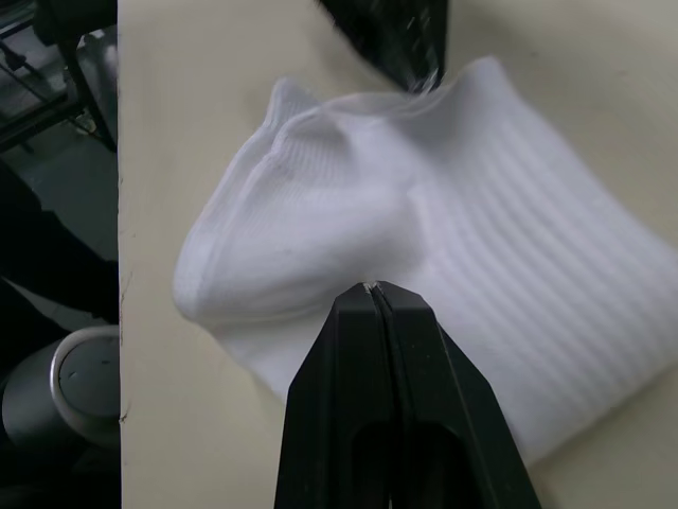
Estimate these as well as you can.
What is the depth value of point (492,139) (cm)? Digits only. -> 11.9
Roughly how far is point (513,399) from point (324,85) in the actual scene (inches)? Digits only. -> 5.4
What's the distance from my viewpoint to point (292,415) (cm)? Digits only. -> 6.1
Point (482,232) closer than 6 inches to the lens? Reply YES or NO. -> YES.
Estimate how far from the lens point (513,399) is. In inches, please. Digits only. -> 3.3
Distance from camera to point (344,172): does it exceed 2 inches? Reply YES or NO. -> YES.
